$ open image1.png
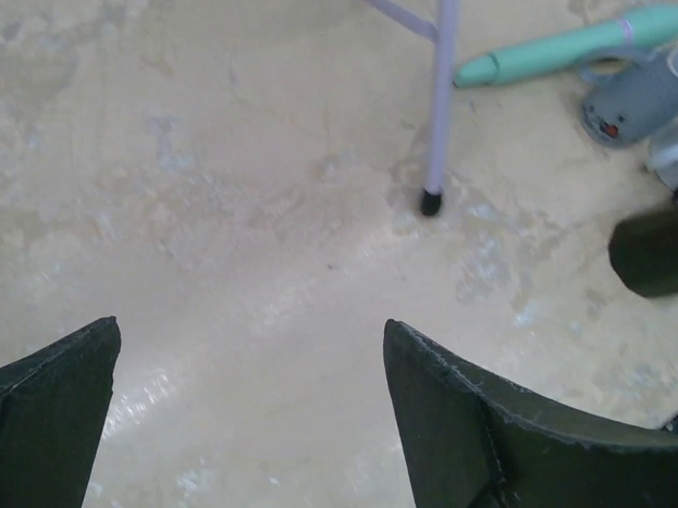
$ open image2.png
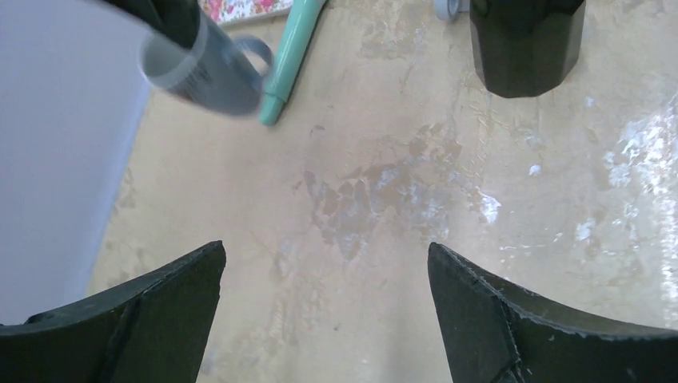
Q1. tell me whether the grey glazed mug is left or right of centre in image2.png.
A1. left

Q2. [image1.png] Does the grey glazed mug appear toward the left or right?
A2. right

